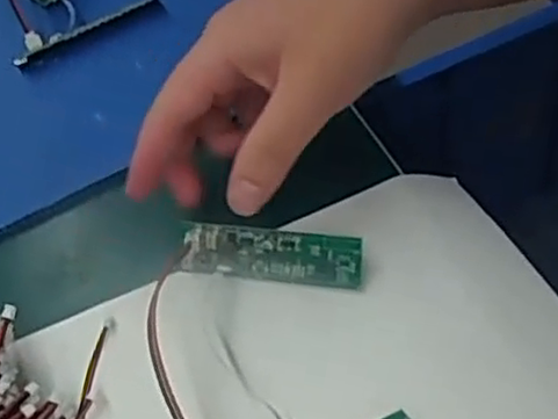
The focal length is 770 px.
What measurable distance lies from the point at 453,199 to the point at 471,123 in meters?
0.478

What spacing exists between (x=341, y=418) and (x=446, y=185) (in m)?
0.122

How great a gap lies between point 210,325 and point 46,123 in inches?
6.19

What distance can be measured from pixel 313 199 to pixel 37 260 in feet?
0.455

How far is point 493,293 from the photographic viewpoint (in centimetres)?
31.2

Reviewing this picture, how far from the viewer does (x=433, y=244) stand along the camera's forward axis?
1.073 ft

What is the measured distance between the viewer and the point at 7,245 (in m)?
0.366

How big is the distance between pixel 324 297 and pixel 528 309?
0.081 m

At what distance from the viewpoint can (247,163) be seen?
29.3 cm

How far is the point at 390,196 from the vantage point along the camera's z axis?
0.341m

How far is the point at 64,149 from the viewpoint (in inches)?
15.27

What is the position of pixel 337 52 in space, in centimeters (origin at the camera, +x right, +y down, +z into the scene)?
(2.2, -5.8, 29.1)

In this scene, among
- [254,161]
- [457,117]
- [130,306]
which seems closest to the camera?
[254,161]

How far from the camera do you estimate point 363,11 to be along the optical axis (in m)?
0.297

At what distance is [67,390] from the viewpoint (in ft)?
1.002

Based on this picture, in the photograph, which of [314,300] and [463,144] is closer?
[314,300]

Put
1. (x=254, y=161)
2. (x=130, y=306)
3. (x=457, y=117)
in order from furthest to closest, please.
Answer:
(x=457, y=117), (x=130, y=306), (x=254, y=161)

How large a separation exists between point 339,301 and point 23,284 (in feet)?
0.520

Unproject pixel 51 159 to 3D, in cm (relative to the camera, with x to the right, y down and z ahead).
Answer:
(-11.3, -2.5, 38.5)

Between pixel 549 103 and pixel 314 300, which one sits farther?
pixel 549 103

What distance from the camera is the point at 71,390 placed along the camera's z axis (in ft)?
1.002

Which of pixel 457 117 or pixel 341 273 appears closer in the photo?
pixel 341 273

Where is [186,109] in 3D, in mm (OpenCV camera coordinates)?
(-37, -39, 307)
